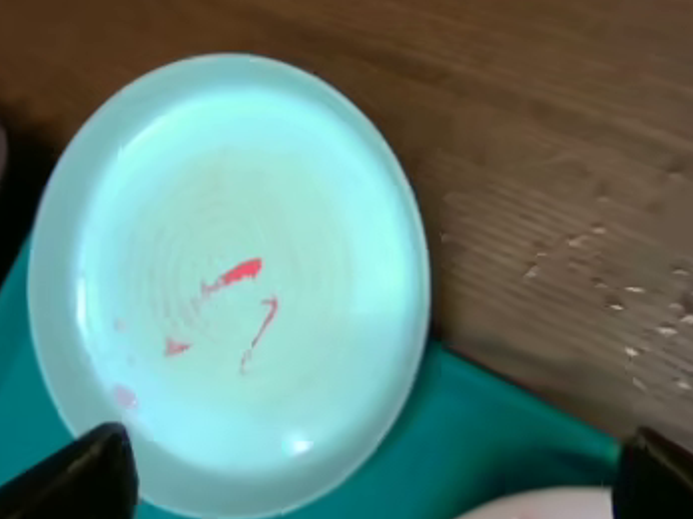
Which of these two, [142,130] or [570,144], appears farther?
[142,130]

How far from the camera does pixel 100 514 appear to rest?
8.7 centimetres

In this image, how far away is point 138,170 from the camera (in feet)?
0.974

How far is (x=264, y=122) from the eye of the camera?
279 mm

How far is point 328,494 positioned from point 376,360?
0.062 m

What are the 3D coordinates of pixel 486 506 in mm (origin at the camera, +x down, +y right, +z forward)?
(88, 50, 234)

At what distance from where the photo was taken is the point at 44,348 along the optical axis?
0.297 metres

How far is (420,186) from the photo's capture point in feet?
0.920

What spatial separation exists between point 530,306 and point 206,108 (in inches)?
6.42

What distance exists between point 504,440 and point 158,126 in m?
0.199

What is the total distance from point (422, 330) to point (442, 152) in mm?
81

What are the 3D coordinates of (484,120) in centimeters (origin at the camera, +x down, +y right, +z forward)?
(-6.0, 6.0, 27.6)

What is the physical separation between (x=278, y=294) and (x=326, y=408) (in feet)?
0.164

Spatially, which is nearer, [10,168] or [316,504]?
[316,504]

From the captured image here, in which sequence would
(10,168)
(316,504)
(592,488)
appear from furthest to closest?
1. (10,168)
2. (316,504)
3. (592,488)

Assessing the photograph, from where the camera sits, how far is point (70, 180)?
0.969 ft

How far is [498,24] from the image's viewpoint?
28.0 cm

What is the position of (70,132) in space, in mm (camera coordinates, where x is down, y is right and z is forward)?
(-67, -145, 343)

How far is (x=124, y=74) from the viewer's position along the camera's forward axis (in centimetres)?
33.8

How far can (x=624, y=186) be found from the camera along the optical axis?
25.4 centimetres

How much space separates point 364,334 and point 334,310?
1.6cm

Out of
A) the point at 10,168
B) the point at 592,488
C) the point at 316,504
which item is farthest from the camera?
the point at 10,168
